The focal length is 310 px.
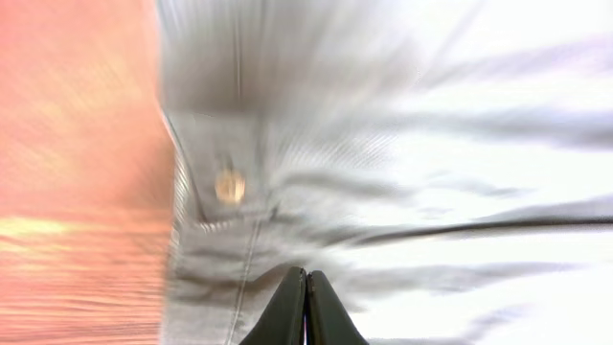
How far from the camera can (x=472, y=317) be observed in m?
0.20

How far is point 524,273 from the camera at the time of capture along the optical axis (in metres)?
0.20

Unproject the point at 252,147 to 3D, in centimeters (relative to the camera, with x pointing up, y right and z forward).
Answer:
(1.4, -2.9, 16.3)

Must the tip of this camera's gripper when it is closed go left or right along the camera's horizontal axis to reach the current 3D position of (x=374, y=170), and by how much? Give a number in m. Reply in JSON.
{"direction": "right", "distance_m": 0.038}

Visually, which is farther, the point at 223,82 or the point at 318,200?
the point at 318,200

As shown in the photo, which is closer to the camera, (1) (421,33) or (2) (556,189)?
(1) (421,33)

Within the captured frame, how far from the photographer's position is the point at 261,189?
0.557ft

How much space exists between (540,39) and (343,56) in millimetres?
105

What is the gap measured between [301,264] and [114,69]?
14.1 centimetres

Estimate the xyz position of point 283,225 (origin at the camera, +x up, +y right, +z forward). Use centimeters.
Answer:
(-3.0, -1.4, 17.6)

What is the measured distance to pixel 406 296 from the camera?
0.19 meters

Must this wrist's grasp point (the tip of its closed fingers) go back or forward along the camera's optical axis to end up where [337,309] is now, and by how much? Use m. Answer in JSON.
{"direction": "back", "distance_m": 0.028}

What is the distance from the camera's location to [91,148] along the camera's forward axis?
0.513ft

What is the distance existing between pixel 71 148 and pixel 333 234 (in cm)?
14.5

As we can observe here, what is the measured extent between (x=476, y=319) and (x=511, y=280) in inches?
1.32

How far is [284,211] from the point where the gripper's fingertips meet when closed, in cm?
8.1

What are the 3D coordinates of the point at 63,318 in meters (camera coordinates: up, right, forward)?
(-0.085, -0.142, 0.179)

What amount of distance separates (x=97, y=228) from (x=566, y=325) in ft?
1.00

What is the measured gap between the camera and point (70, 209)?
16.3cm

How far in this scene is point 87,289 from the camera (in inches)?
6.94

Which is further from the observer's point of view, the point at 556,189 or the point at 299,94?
the point at 556,189

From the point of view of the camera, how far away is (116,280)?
6.95 inches

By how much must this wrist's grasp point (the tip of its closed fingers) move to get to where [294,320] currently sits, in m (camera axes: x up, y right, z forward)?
(0.004, -0.002, -0.032)

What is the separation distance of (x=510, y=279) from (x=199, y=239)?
0.631 feet

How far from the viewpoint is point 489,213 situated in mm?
183
